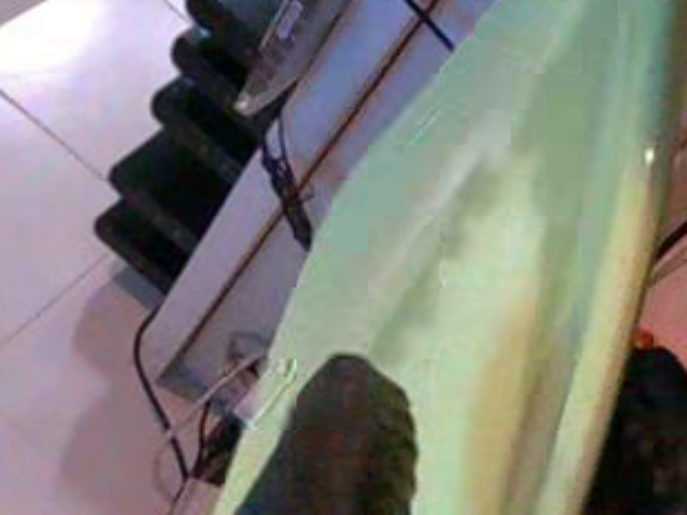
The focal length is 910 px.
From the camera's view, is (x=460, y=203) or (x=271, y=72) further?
(x=271, y=72)

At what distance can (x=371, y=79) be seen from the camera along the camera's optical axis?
0.546m

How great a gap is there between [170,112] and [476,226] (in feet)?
1.963

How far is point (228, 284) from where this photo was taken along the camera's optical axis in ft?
2.478

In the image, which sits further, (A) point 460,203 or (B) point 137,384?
(B) point 137,384

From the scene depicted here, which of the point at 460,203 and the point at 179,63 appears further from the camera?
the point at 179,63

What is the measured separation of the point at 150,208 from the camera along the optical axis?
79.4 centimetres

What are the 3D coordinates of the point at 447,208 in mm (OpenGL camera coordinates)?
(24, 11, -205)

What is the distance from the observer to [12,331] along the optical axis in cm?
85.0

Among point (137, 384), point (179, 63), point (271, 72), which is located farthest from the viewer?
point (137, 384)

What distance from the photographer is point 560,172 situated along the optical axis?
5.87 inches

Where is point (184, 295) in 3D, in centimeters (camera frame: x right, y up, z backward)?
(-13.8, -3.4, -79.8)

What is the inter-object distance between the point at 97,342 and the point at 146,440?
106 mm

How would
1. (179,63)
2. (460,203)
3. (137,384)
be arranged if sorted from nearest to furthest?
(460,203)
(179,63)
(137,384)

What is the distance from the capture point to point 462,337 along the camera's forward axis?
163mm

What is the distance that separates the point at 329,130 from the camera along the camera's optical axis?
0.591 m

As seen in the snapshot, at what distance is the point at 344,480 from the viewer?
0.076m

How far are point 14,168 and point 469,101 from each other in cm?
80.8

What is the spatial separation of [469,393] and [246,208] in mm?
541

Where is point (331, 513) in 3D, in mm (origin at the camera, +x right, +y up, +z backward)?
(-1, -21, -72)

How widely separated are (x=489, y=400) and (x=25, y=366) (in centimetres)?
77.0

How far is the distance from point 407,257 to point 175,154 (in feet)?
2.014

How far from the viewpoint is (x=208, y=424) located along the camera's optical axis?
822 mm
